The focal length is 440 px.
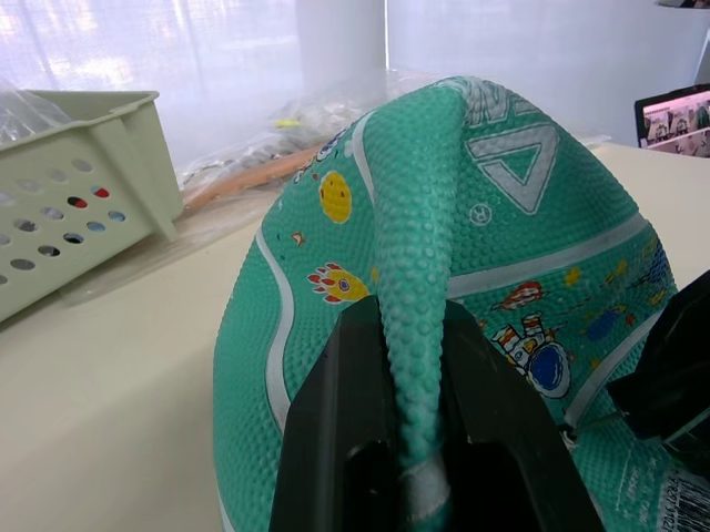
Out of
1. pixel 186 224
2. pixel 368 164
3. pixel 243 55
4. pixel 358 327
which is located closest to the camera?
pixel 358 327

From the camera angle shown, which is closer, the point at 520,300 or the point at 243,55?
the point at 520,300

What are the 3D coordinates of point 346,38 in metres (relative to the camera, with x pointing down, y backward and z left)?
(-0.408, -0.792, 0.012)

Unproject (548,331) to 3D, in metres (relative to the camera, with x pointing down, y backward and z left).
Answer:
(0.021, -0.131, -0.059)

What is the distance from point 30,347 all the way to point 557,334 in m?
0.309

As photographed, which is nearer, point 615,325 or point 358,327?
point 358,327

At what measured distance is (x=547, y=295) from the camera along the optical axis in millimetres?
125

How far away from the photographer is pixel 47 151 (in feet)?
0.924

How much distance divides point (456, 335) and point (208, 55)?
66.6cm

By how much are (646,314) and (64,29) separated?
2.008 feet

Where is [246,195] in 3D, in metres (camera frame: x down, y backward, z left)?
(-0.069, -0.446, 0.108)

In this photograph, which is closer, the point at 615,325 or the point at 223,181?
the point at 615,325

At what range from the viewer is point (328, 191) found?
0.361 ft

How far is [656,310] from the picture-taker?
0.479 ft

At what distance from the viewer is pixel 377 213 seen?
0.272 feet

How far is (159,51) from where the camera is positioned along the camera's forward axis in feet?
1.862

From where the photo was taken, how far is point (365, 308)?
0.080m

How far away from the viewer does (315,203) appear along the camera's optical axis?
0.116 meters

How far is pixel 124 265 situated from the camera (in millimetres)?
344

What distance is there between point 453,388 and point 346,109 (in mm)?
595

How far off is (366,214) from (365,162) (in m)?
0.012

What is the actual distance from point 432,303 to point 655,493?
11.1cm

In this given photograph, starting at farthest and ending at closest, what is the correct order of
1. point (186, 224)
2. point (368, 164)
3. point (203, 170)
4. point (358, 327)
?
point (203, 170)
point (186, 224)
point (368, 164)
point (358, 327)
